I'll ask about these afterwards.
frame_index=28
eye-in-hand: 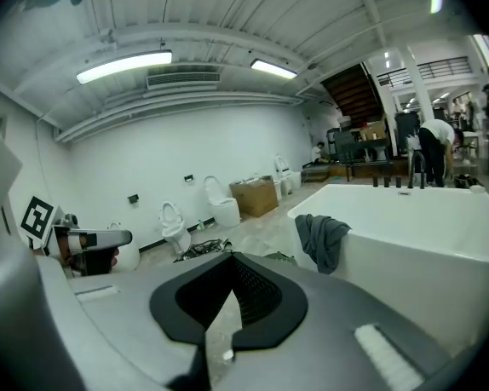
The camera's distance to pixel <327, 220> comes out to 2 ft.
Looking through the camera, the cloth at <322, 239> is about 2 ft away.
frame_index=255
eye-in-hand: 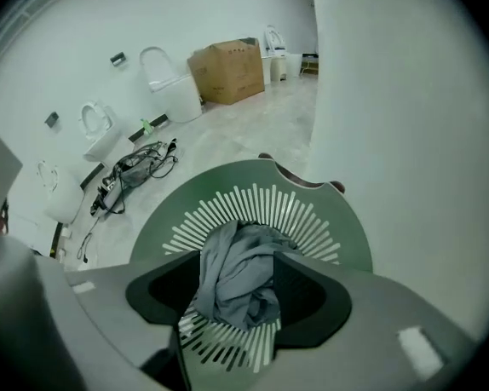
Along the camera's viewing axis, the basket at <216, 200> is 1 ft out.
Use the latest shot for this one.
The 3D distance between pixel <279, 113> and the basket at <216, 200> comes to 3 ft.
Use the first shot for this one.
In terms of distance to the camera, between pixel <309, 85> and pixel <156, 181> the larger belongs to pixel <309, 85>.
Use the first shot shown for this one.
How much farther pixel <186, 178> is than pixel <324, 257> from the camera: 6 ft.
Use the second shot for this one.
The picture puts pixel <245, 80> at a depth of 4 ft.
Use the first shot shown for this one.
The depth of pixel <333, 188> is 4 ft.
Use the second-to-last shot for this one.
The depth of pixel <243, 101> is 9 ft.
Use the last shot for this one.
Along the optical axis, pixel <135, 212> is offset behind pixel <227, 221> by 1 ft.
